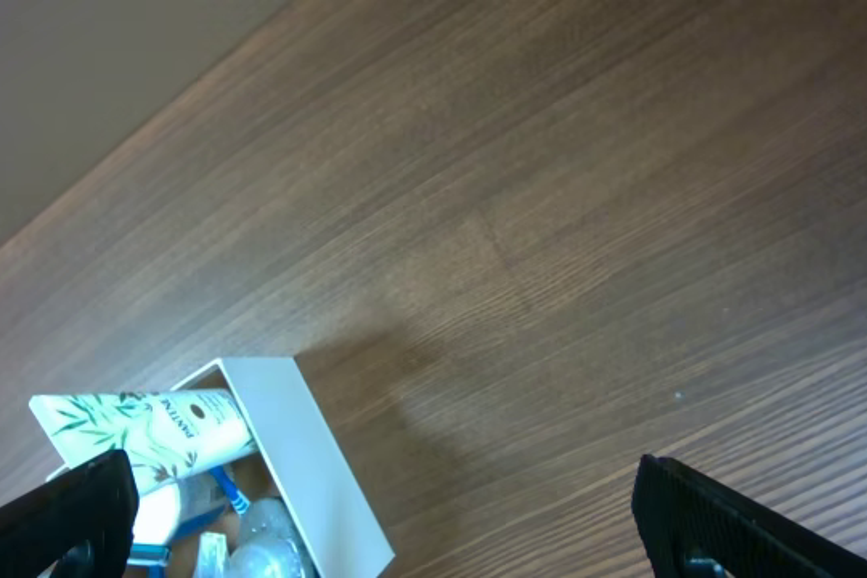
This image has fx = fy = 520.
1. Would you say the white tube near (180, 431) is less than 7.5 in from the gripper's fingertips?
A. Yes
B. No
B.
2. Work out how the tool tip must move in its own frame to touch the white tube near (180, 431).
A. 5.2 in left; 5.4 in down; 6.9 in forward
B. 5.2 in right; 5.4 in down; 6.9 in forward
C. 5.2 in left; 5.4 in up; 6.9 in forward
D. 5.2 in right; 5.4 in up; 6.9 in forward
A.
